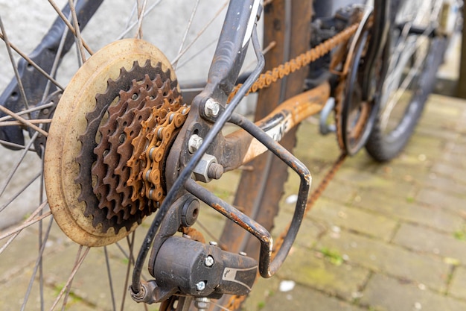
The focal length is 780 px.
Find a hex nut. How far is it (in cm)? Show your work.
Position in the image: (205, 168)
Endpoints: (195, 179), (216, 161)
Size in the image = sqrt((216 - 195)^2 + (179 - 161)^2) = 28 px
Actual size ≈ 2.0 cm
Depth = focal length * actual size / size in the image = 780 * 2.0 / 28 = 55.7 cm
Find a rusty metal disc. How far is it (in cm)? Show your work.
Position in the image: (75, 140)
Endpoints: (65, 233), (112, 43)
Size in the image = sqrt((112 - 65)^2 + (233 - 43)^2) = 196 px
Actual size ≈ 13.5 cm
Depth = focal length * actual size / size in the image = 780 * 13.5 / 196 = 53.7 cm
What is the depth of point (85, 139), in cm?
54.1
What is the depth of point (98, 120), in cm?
54.8
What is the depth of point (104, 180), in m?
0.55
